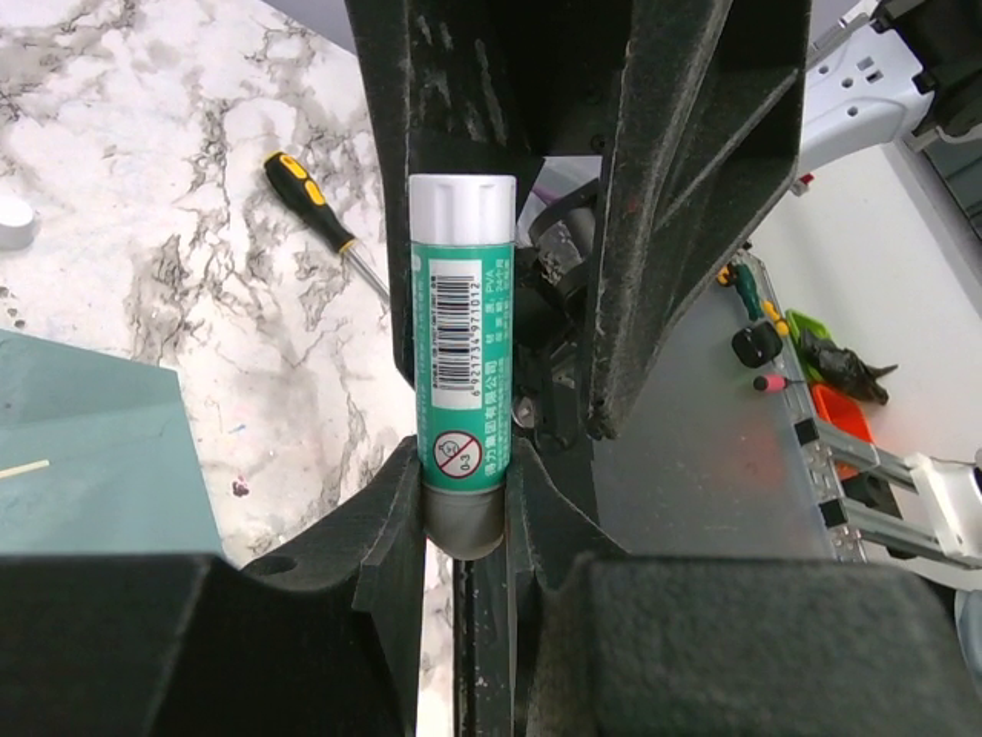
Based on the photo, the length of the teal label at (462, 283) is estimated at 0.047 meters.
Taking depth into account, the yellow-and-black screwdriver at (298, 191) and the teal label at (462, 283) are 0.373 meters apart.
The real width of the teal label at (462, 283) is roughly 0.018 meters.
